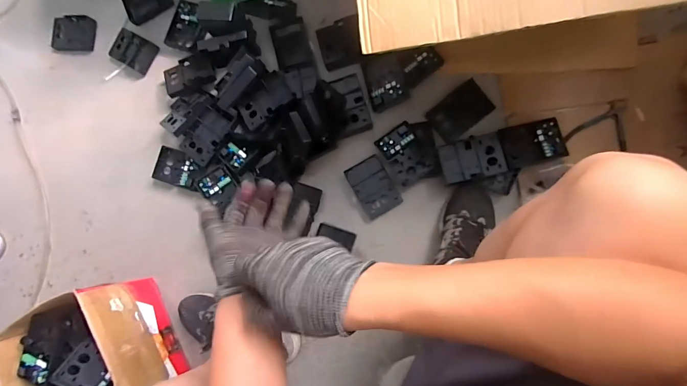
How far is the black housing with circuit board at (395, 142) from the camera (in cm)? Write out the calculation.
Edges: (381, 152), (412, 130)
Actual span ≈ 8.4 cm
Span in the image = √((412 - 381)² + (152 - 130)²) = 38 px
Focal length ≈ 340 px
Distance from the camera = focal length × actual span / span in the image = 340 × 8.4 / 38 = 75.2 cm
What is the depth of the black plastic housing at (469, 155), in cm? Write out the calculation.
Edges: (441, 166), (503, 151)
Actual span ≈ 13.7 cm
Span in the image = √((503 - 441)² + (166 - 151)²) = 64 px
Distance from the camera = focal length × actual span / span in the image = 340 × 13.7 / 64 = 72.8 cm
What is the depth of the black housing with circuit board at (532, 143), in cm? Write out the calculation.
Edges: (502, 150), (562, 135)
Actual span ≈ 13.1 cm
Span in the image = √((562 - 502)² + (150 - 135)²) = 62 px
Distance from the camera = focal length × actual span / span in the image = 340 × 13.1 / 62 = 71.8 cm
